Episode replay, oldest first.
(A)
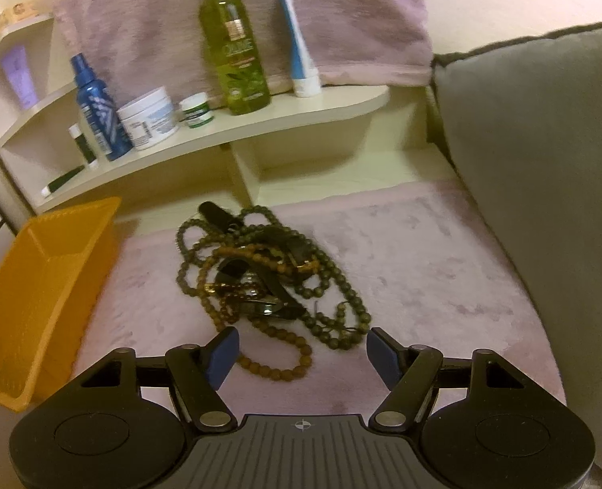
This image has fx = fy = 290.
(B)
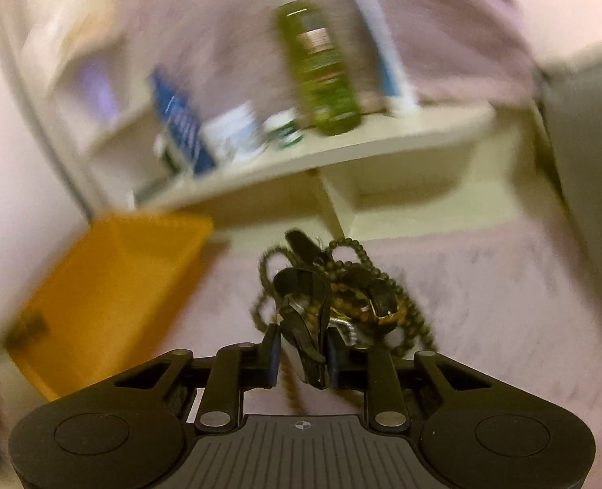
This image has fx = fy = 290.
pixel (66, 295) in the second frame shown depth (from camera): 33.1 cm
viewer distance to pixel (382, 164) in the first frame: 35.4 cm
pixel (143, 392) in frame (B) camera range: 5.9 cm
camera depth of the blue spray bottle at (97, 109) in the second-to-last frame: 27.3 cm
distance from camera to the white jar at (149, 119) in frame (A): 28.2 cm
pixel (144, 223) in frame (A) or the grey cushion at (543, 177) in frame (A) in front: the grey cushion at (543, 177) in frame (A)
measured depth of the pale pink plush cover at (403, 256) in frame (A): 23.7 cm
